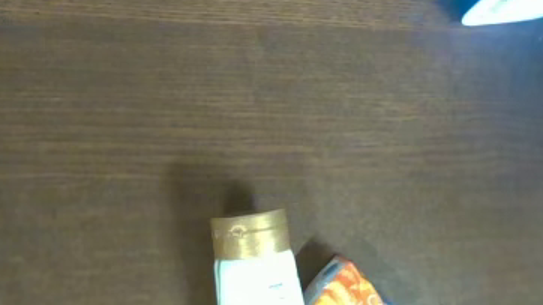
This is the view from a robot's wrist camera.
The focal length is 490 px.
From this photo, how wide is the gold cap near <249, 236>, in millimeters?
24 millimeters

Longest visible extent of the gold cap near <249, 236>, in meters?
0.045 meters

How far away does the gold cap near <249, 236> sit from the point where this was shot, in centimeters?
28.8 centimeters

